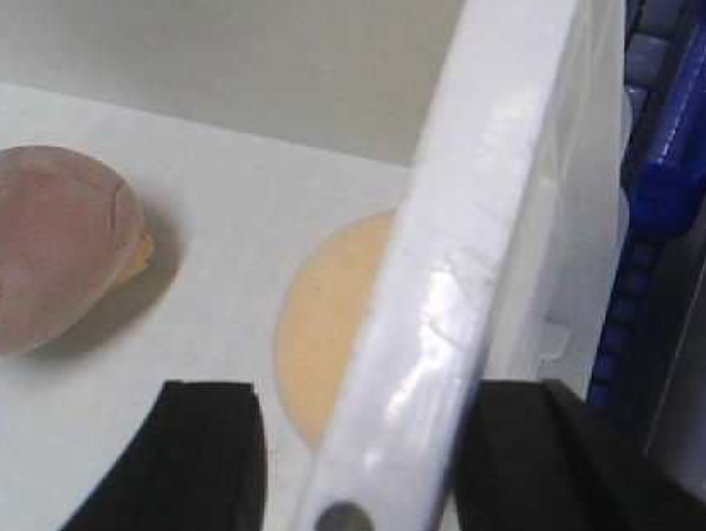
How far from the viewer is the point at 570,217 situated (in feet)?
0.72

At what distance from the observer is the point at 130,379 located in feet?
1.17

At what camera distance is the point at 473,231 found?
0.349 feet

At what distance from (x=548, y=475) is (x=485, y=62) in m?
0.05

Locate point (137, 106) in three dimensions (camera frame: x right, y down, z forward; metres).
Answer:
(-0.101, -0.074, 0.394)

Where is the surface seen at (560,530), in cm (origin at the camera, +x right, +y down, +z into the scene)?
(2.1, 2.7, 8.8)

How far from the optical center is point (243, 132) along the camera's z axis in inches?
14.88

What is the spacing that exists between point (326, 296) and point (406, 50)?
91mm

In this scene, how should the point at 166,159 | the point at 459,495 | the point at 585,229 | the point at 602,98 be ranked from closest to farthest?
the point at 459,495 → the point at 602,98 → the point at 585,229 → the point at 166,159

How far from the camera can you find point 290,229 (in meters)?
0.37

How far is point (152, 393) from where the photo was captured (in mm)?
354

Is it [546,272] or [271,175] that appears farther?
[271,175]

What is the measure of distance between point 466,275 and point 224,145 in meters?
0.29

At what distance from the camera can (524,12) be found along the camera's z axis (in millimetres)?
113

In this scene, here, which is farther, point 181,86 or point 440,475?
point 181,86

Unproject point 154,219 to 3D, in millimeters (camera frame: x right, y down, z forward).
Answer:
(-88, -20, 376)

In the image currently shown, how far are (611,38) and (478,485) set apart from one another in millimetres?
100

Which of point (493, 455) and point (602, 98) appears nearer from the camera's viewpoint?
point (493, 455)

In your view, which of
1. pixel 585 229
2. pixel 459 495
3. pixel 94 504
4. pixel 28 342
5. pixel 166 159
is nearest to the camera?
pixel 94 504

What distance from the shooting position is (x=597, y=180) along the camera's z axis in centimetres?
22.5

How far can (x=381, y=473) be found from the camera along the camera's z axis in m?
0.10

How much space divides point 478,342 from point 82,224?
26.0 cm

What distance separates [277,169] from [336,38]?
10.0 cm
